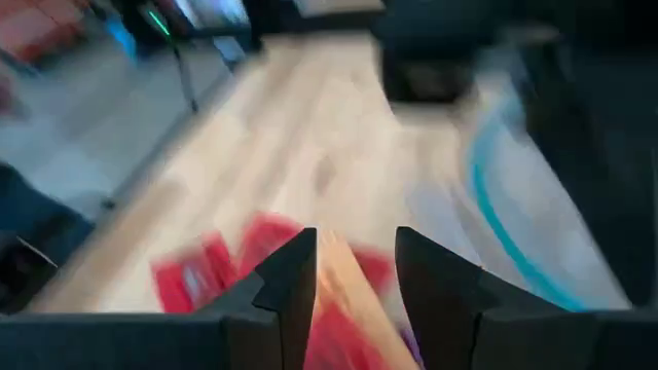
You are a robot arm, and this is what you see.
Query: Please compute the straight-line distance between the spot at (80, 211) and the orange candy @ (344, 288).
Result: around 26.0 centimeters
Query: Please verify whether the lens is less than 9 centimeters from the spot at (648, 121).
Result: no
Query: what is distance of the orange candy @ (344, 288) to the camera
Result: around 18.8 centimeters
